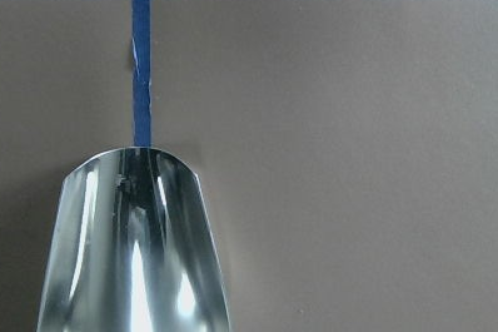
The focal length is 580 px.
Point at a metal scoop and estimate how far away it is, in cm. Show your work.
Location: (134, 326)
Edge pixels: (46, 274), (220, 274)
Apparent span = 220 - 46 = 174 px
True span ≈ 9.0 cm
Distance from the camera = focal length · true span / apparent span = 580 · 9.0 / 174 = 30.0 cm
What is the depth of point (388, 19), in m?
0.332
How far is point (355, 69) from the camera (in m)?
0.331
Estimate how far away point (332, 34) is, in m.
0.330
